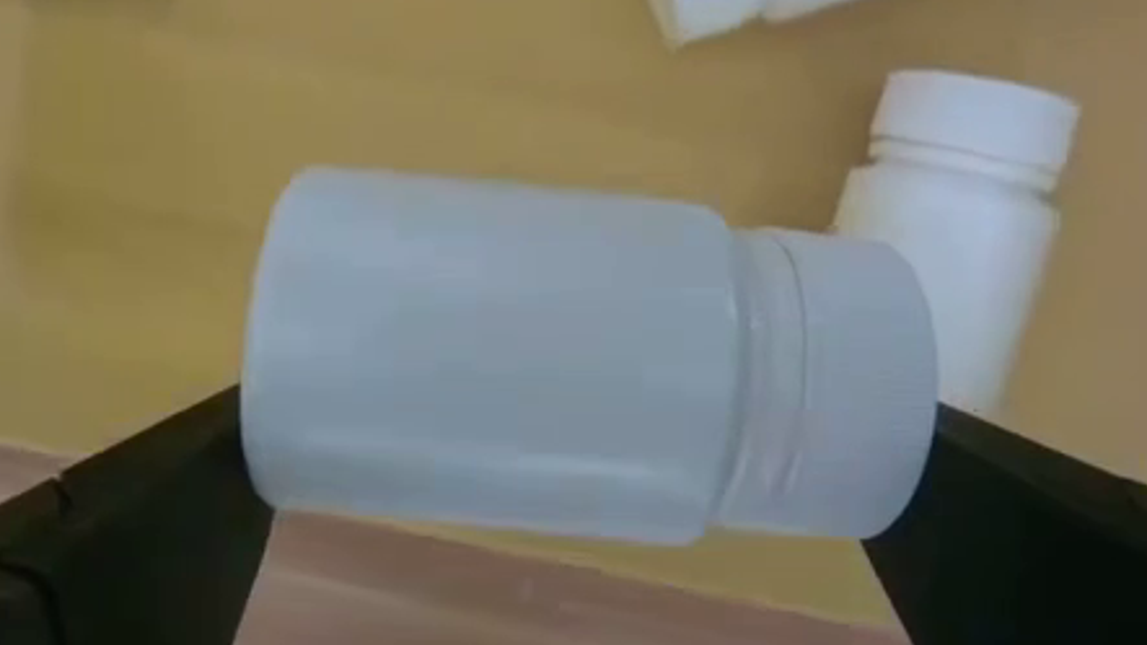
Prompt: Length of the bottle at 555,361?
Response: approx. 6.9 centimetres

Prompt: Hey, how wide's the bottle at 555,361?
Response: approx. 3.6 centimetres

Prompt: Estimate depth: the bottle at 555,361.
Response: approx. 8.2 centimetres

